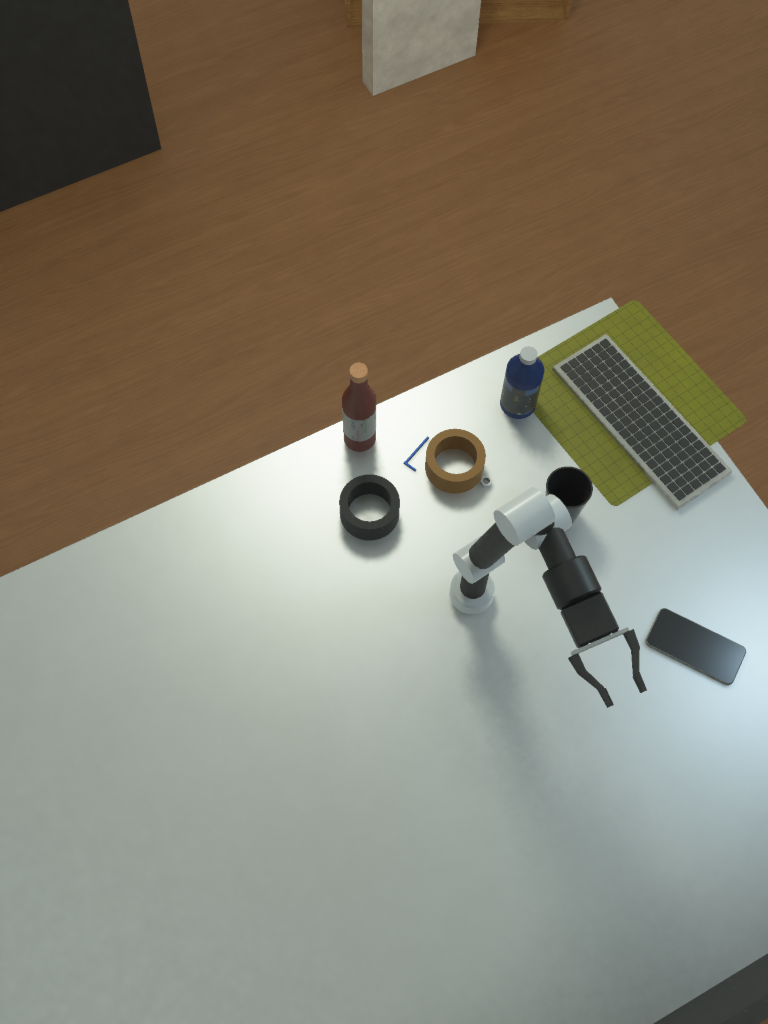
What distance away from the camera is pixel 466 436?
214.9 cm

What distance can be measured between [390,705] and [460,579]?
24.5 centimetres

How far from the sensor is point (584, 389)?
7.309 ft

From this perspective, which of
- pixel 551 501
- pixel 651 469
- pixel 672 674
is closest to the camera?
pixel 551 501

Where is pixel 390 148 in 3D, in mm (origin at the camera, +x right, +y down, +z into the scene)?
(20, -1093, 3608)

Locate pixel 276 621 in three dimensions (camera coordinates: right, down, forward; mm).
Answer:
(-183, 187, 2046)

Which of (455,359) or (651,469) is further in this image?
(455,359)

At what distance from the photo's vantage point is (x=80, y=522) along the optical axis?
3071mm

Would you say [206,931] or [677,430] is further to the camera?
[677,430]

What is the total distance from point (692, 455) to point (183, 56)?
2.38 meters

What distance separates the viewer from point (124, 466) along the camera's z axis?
314.1 cm

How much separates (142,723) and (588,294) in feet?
6.47

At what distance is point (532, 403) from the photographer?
85.86 inches

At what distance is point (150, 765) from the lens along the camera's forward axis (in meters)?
1.94

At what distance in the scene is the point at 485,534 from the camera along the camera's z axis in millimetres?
1793

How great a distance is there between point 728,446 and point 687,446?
1.07 metres

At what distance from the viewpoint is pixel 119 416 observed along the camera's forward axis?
3.20 metres

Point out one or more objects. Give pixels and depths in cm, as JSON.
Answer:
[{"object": "cup", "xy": [570, 488], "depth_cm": 210.9}]
